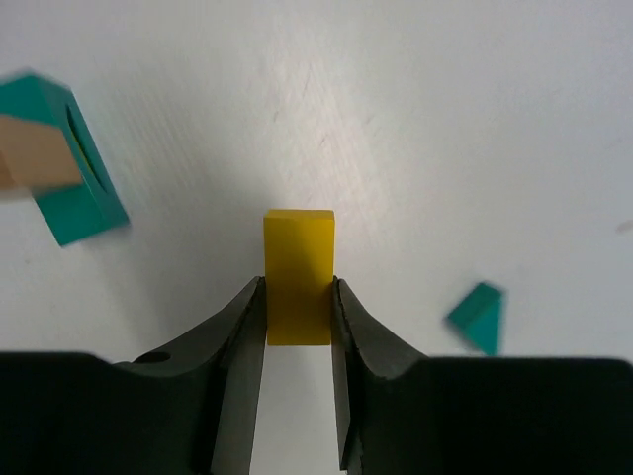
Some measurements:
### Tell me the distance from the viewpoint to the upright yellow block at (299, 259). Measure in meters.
0.141 m

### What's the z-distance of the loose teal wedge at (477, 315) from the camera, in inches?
9.1 in

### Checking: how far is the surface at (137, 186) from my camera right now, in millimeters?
216 mm

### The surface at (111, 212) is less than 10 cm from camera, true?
no

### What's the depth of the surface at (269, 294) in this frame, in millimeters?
144 mm

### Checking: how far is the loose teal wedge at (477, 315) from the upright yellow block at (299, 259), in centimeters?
14.2 cm

